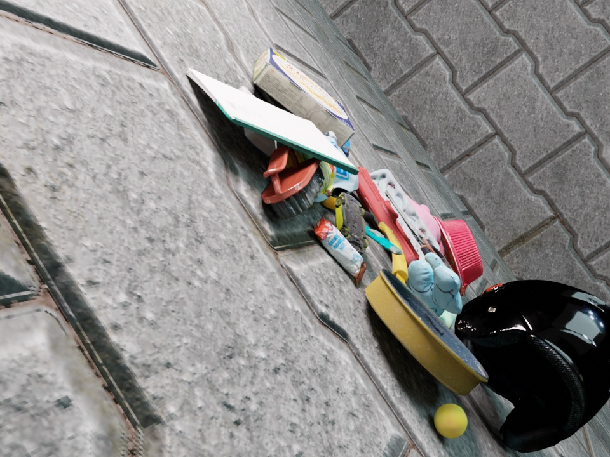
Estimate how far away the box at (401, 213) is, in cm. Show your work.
Opposite edges: (359, 166), (423, 257)
True size across the view ≈ 20.4 cm
Size in the image = sqrt((423 - 359)^2 + (257 - 166)^2) = 111 px
Focal length ≈ 580 px
Depth = focal length * true size / size in the image = 580 * 20.4 / 111 = 106.6 cm
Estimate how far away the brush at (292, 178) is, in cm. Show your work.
Opposite edges: (308, 158), (282, 219)
True size across the view ≈ 8.2 cm
Size in the image = sqrt((308 - 282)^2 + (219 - 158)^2) = 66 px
Depth = focal length * true size / size in the image = 580 * 8.2 / 66 = 72.1 cm
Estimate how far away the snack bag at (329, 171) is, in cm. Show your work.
Opposite edges: (328, 132), (351, 192)
True size across the view ≈ 9.9 cm
Size in the image = sqrt((351 - 328)^2 + (192 - 132)^2) = 64 px
Depth = focal length * true size / size in the image = 580 * 9.9 / 64 = 89.7 cm
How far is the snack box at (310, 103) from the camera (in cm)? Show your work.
Opposite edges: (256, 61), (353, 135)
True size across the view ≈ 21.3 cm
Size in the image = sqrt((353 - 256)^2 + (135 - 61)^2) = 122 px
Depth = focal length * true size / size in the image = 580 * 21.3 / 122 = 101.3 cm
